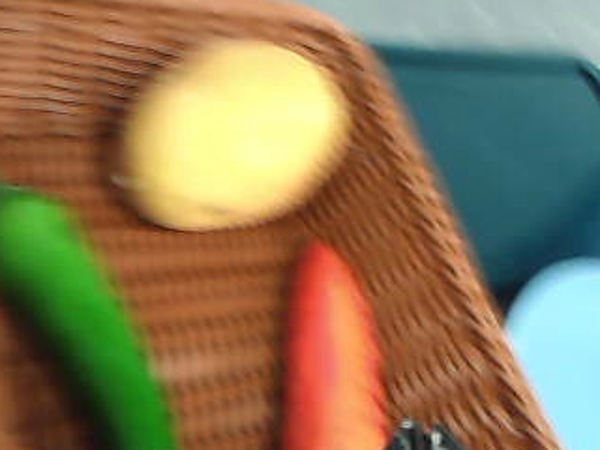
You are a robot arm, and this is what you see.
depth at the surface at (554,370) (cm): 40.7
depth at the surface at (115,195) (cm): 34.5
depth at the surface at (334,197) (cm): 36.8
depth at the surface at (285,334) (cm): 34.1
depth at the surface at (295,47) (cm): 37.2
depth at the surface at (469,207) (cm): 44.5
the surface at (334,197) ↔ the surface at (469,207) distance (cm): 10.7
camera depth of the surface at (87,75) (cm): 34.6
